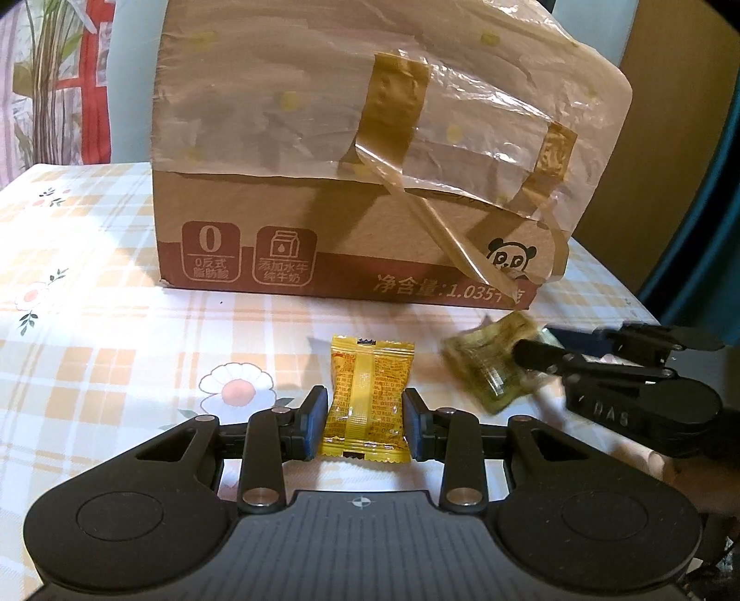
what is distance of the table at (93, 277) to the camera
In cm, please. Tell me briefly.
Answer: 18.3 cm.
For the log: distance between the tall cardboard box at (351, 153) and the table at (93, 277) in cm? Tell me briefly.
Answer: About 18.9 cm.
Give the depth of the gold foil snack packet at (486, 364) relative to the camera. In cm, please. Tell me briefly.
Answer: That's 19.7 cm.
What distance is the tall cardboard box at (351, 153) from the camera at in cm? Tell me briefly.
Answer: 15.7 cm or so.
Say how far point (491, 413) is from the yellow snack packet at (367, 393). In cm, please. Tell me briefly.
Answer: That's roughly 8.4 cm.
Distance from camera to the yellow snack packet at (367, 393): does it exceed 34 cm?
Answer: no
Could you tell me how far apart point (133, 371) and the gold foil snack packet at (486, 364) really are in cm? Tell me briefly.
Answer: 19.9 cm
